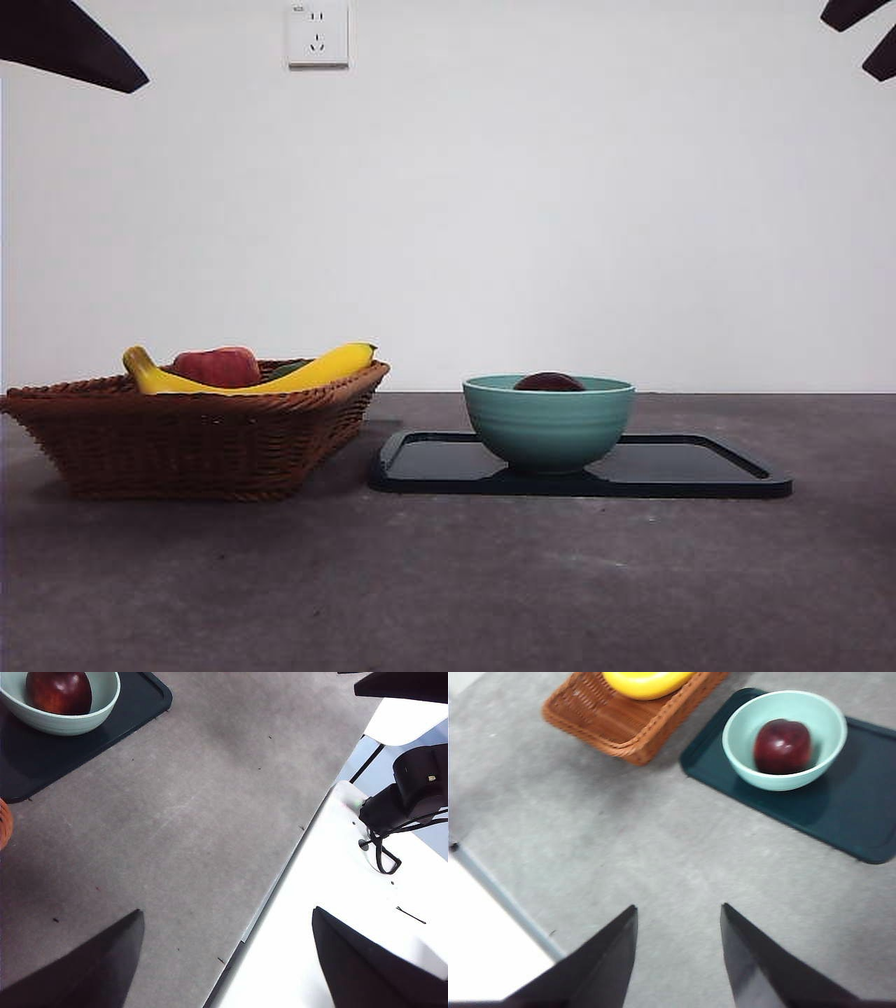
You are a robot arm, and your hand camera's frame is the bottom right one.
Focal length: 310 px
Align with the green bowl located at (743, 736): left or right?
right
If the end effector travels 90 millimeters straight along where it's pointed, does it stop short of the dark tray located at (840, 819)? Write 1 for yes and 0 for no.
1
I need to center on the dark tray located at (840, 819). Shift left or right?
right
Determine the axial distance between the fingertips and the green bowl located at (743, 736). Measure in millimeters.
284 millimeters
